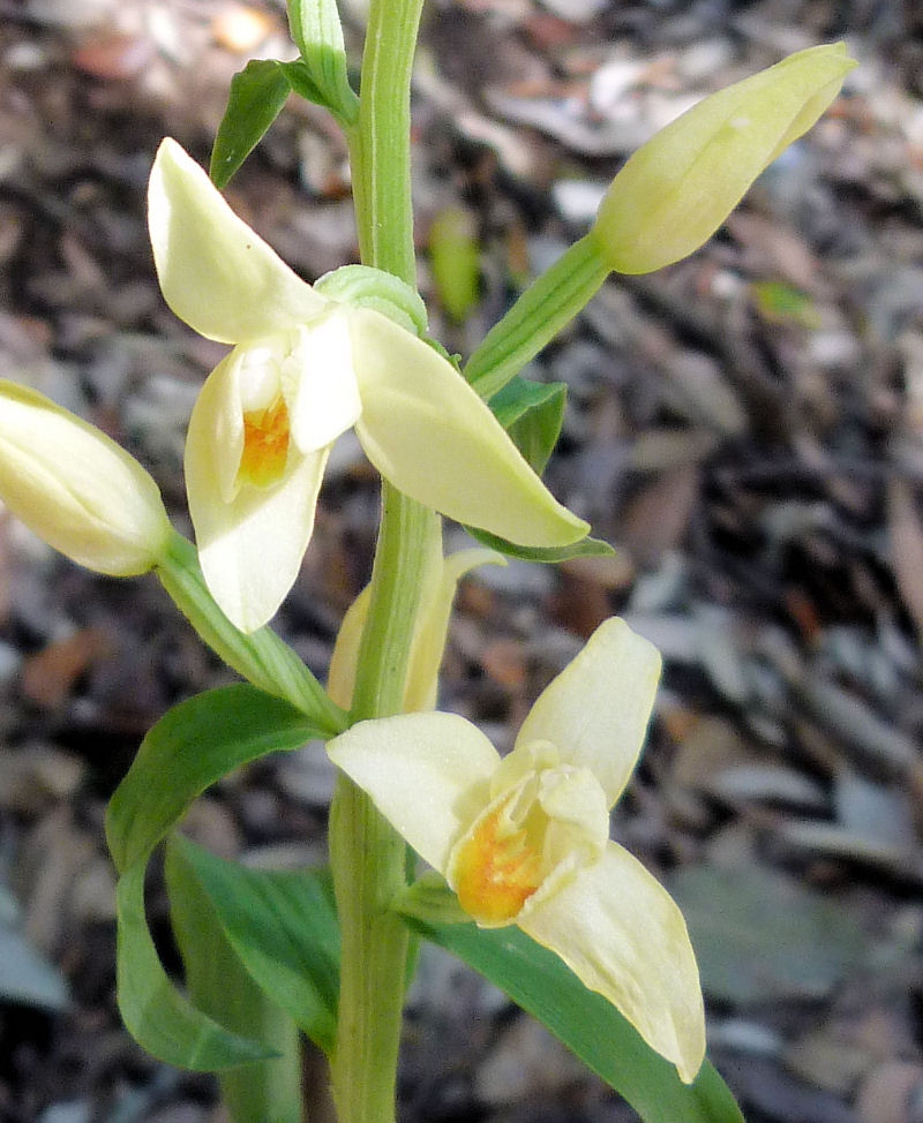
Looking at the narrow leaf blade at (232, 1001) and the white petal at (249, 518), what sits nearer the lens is the white petal.
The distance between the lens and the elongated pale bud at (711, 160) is 10.4 centimeters.
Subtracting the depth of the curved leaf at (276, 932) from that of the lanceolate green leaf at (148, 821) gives -2.3 centimeters.
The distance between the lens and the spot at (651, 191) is 10.6 centimeters.
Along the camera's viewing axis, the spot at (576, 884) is 10.8 centimeters out.
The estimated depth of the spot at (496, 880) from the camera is 10.9 centimeters.
